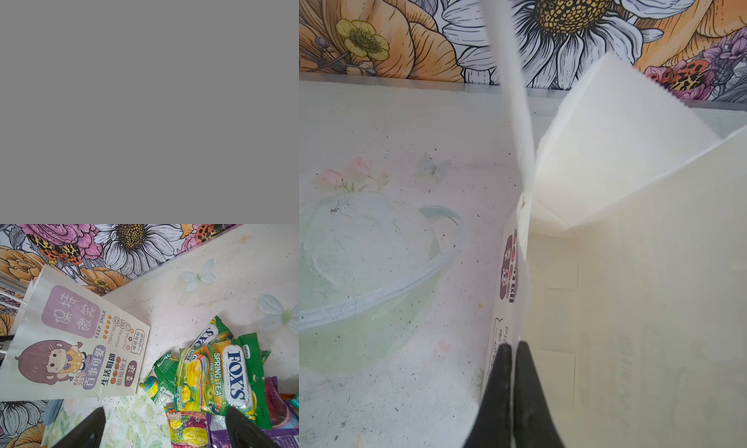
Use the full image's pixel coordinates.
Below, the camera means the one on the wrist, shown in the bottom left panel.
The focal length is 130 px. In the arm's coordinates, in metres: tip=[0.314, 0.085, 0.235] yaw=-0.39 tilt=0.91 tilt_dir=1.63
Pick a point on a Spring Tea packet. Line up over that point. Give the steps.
Spring Tea packet: pixel (218, 379)
Spot straight below the gripper: (209, 398)
Gap right in the image ≈ 0.019 m
Gap up in the image ≈ 0.030 m
Image right, in the arm's axes = (cos(yaw), sin(yaw)) = (cos(-0.39), sin(-0.39)) = (0.925, -0.380)
Image up, in the arm's axes = (-sin(yaw), cos(yaw)) = (0.380, 0.925)
Move = gap right * image right + gap up * image up = 0.019 * (0.925, -0.380) + 0.030 * (0.380, 0.925) = (0.029, 0.021) m
Goal = tip + move = (0.314, 0.085) + (0.029, 0.021) = (0.343, 0.106) m
Distance to move = sqrt(0.029^2 + 0.021^2) = 0.036 m
Lined up already (within 0.02 m)? 0.036 >= 0.02, so no
